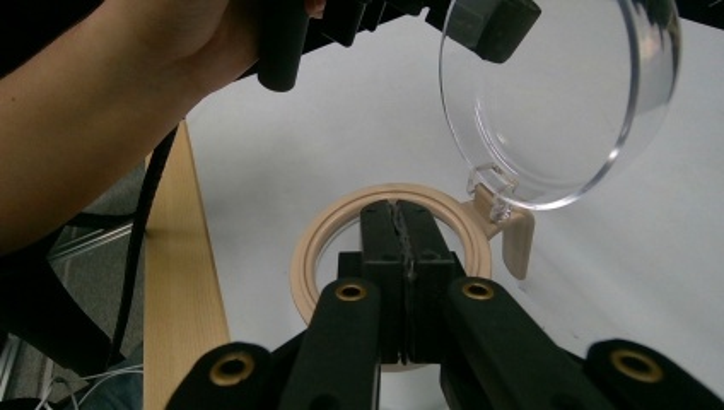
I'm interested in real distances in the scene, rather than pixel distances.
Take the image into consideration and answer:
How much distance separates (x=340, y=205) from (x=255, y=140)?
0.231 meters

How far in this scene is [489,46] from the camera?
0.473 feet

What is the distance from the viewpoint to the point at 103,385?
34.1cm

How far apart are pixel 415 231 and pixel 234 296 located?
20.0cm

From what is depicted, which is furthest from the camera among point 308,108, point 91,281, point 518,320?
point 91,281

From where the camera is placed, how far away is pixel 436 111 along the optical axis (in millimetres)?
349

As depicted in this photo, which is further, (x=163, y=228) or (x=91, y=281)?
(x=91, y=281)

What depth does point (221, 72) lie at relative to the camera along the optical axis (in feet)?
0.658

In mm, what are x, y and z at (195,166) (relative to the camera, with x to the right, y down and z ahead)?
(-160, -37, 357)

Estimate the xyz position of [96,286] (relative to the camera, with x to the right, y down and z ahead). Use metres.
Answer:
(-0.810, 0.249, 1.126)

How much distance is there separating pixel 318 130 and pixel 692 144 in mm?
298

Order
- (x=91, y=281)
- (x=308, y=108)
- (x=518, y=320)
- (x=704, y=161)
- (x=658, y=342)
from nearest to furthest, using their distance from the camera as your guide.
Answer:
(x=518, y=320) → (x=658, y=342) → (x=704, y=161) → (x=308, y=108) → (x=91, y=281)

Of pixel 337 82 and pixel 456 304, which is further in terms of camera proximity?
pixel 337 82

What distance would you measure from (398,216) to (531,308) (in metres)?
0.150

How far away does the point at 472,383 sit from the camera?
0.202 ft

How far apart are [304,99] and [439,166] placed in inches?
6.98

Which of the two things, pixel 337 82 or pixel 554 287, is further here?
pixel 337 82

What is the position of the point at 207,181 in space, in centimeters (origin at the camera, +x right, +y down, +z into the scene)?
(-14.0, -2.1, 33.8)

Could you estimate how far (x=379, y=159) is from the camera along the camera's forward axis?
32.0 cm

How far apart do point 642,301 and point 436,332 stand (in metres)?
0.193

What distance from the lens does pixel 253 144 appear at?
0.363 meters

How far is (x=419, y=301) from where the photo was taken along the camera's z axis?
7.6 cm

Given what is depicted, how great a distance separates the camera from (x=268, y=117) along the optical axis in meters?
0.389
